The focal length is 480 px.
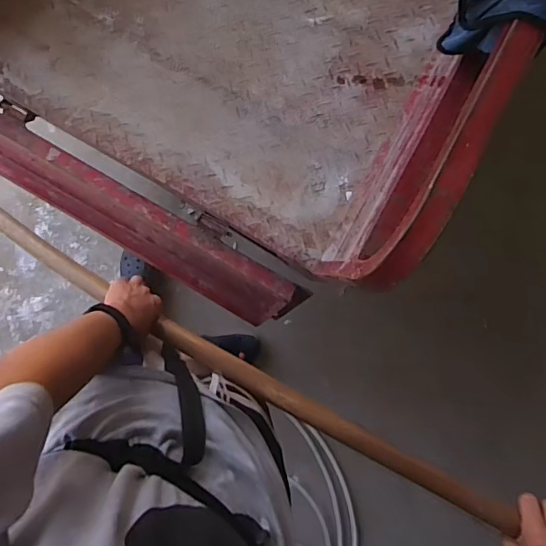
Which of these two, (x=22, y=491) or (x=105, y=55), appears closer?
(x=22, y=491)

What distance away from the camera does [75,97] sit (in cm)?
94.5

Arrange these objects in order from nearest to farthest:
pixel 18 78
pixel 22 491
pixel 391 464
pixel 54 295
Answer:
pixel 22 491 < pixel 391 464 < pixel 18 78 < pixel 54 295

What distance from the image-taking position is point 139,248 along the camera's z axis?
1206 mm

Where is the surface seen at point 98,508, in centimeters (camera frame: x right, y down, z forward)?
(-11.2, 14.5, 33.1)

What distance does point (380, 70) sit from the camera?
1.001 metres

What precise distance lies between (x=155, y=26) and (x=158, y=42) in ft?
0.129

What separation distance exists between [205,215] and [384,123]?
16.44 inches

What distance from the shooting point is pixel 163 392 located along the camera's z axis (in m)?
0.580

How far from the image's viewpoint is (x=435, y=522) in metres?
1.605

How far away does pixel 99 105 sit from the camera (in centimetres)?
95.3

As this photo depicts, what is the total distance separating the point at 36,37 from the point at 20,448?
94.5cm

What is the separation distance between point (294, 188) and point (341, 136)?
148mm

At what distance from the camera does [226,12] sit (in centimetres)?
96.6

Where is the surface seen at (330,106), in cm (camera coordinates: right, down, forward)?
(12.1, -35.1, 98.3)

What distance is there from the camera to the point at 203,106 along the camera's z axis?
38.58 inches

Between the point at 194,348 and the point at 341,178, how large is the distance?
1.605ft

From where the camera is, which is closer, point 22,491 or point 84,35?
point 22,491

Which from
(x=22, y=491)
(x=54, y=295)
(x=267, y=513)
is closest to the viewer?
(x=22, y=491)

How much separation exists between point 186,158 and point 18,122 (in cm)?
37.1

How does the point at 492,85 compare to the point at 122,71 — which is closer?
the point at 492,85

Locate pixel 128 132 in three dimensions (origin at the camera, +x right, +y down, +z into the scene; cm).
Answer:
(-30.2, -29.4, 94.7)

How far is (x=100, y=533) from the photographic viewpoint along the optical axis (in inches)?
11.66
